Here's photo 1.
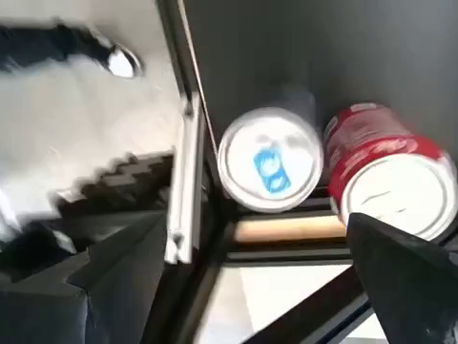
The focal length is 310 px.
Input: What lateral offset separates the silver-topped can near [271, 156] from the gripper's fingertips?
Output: right by 1.6 centimetres
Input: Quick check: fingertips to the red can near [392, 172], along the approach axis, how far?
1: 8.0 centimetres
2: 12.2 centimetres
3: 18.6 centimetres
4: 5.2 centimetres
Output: 4
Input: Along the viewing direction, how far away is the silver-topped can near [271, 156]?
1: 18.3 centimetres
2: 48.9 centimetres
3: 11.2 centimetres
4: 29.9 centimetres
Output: 1
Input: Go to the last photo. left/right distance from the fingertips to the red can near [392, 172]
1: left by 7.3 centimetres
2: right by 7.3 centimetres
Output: 2
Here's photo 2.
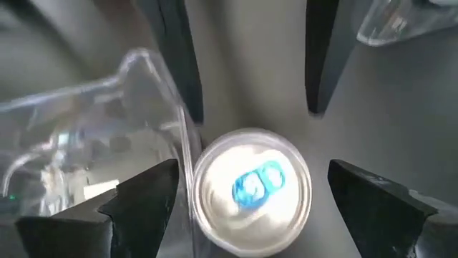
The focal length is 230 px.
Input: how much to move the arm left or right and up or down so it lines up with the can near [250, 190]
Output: left by 0.2 centimetres, then down by 0.4 centimetres
